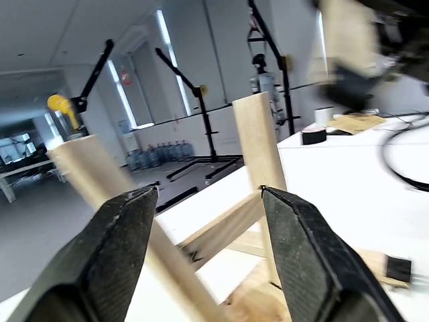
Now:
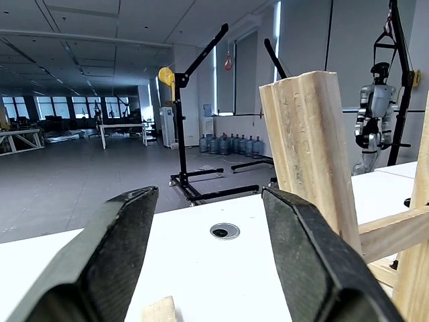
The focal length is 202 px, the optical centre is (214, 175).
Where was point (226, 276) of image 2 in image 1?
[146, 302]
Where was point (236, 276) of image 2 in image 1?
[156, 297]
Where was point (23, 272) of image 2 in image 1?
out of view
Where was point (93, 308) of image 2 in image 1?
on the gripper
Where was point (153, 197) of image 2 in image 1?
on the gripper
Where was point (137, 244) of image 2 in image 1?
on the gripper
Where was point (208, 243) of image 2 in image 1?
hidden
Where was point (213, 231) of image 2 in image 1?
hidden
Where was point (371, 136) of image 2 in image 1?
hidden
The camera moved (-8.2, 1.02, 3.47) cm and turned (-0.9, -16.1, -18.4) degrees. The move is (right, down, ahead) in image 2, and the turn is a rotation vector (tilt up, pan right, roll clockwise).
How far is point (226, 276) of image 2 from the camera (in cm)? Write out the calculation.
Match in image 1: (146, 302)
Lens distortion: small
Without the rotation = (146, 302) rotated by (0.9, 16.1, 18.4) degrees = (172, 271)
Parallax in x = 172 − 226 = -54 px
Pixels from centre = 172 − 214 = -42 px
Depth = (focal length × move right − pixels from centre × move ahead) / parallax = (202 × (-8.2) − (-42) × 3.47) / (-54) = (-1656.4 − (-145.74)) / (-54) = -1510.66 / (-54) = 28.0 cm
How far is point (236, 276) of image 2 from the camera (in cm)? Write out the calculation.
Match in image 1: (156, 297)
Lens distortion: small
Without the rotation = (156, 297) rotated by (0.9, 16.1, 18.4) degrees = (181, 271)
Parallax in x = 181 − 236 = -55 px
Pixels from centre = 181 − 214 = -33 px
Depth = (focal length × move right − pixels from centre × move ahead) / parallax = (202 × (-8.2) − (-33) × 3.47) / (-55) = (-1656.4 − (-114.51)) / (-55) = -1541.89 / (-55) = 28.0 cm
